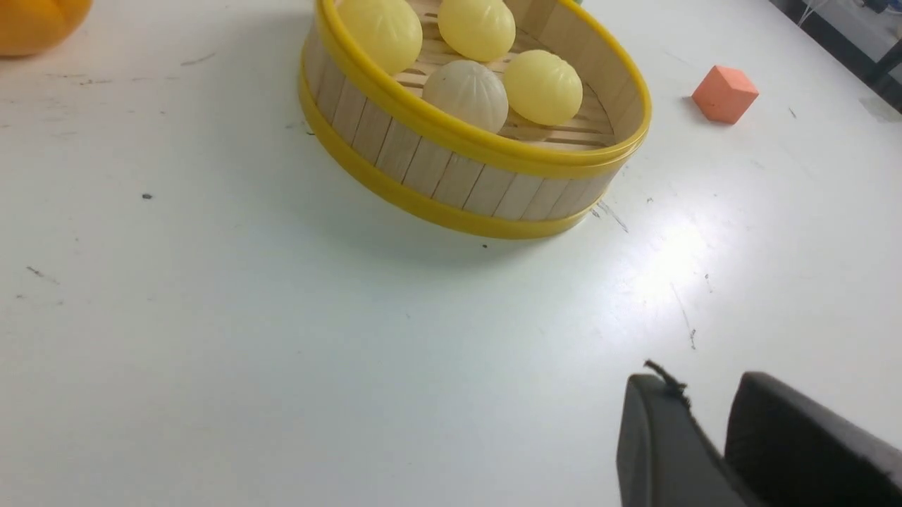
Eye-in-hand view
Suppose two copies of the orange cube located at 724,96 slid sideways at the same speed in opposite directions. Which way, right or left, is the one that exits the photo last going?
left
The orange cube located at 724,96 should sit in the middle of the final image. Trimming is not allowed, only adding canvas: which side, left or right?
right
